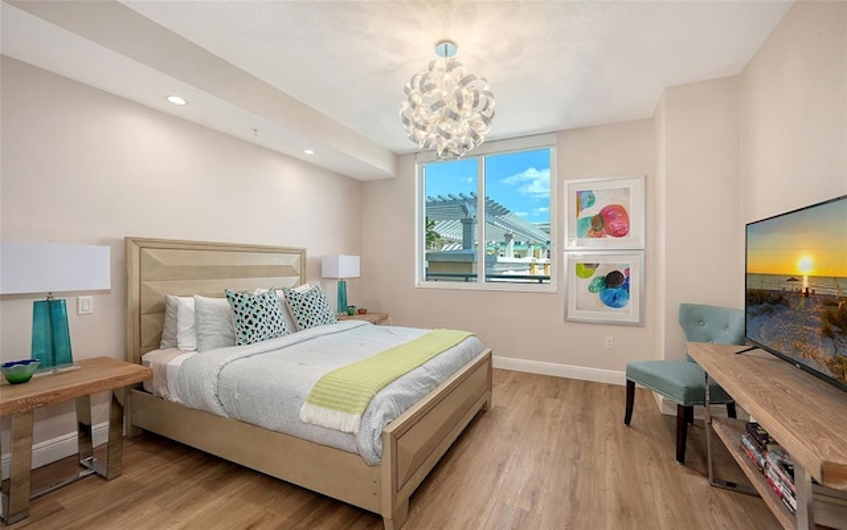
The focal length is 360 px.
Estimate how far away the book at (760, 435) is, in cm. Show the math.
Edges: (747, 422), (769, 444)
Real span ≈ 14.8 cm
Span in the image = √((769 − 747)² + (444 − 422)²) = 31 px
Depth = focal length × real span ÷ span in the image = 360 × 14.8 ÷ 31 = 171.9 cm
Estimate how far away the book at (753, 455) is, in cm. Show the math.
Edges: (741, 436), (766, 465)
Real span ≈ 18.1 cm
Span in the image = √((766 − 741)² + (465 − 436)²) = 38 px
Depth = focal length × real span ÷ span in the image = 360 × 18.1 ÷ 38 = 171.5 cm
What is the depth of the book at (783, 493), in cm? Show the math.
Edges: (765, 468), (796, 508)
Real span ≈ 20.5 cm
Span in the image = √((796 − 765)² + (508 − 468)²) = 51 px
Depth = focal length × real span ÷ span in the image = 360 × 20.5 ÷ 51 = 144.7 cm
